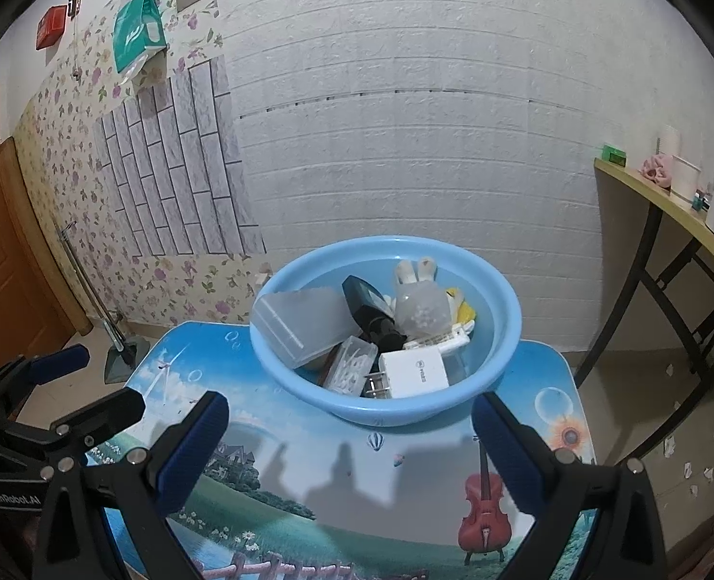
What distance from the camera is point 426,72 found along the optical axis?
0.48 m

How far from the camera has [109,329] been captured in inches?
38.90

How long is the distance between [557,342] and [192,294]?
1.34m

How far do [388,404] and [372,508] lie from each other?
10.7 centimetres

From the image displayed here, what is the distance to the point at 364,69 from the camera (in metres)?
0.50

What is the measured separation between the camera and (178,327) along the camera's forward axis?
41.7 centimetres

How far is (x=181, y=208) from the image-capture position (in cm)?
78.5

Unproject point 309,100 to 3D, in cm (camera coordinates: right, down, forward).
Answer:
(-10.5, -43.2, 56.3)

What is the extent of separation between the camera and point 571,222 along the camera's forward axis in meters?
0.60

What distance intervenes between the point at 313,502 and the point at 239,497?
0.225 feet

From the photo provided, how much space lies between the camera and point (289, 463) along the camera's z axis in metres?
0.23

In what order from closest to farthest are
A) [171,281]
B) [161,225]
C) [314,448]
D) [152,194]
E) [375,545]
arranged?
[375,545], [314,448], [152,194], [161,225], [171,281]

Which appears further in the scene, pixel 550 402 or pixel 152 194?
pixel 152 194

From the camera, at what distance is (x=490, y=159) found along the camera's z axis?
57.2 cm

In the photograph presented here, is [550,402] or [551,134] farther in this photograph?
[551,134]

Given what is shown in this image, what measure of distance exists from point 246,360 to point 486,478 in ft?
0.99

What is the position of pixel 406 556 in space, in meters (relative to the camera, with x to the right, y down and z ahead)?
(0.039, 0.200, 0.151)

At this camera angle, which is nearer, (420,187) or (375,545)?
(375,545)

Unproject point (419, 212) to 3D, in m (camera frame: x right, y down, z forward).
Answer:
(0.152, -0.189, 0.688)

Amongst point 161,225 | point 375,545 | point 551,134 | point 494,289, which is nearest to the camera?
point 375,545

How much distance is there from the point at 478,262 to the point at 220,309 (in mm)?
972

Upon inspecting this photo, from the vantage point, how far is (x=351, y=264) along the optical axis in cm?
37.4

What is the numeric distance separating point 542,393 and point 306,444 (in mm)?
255
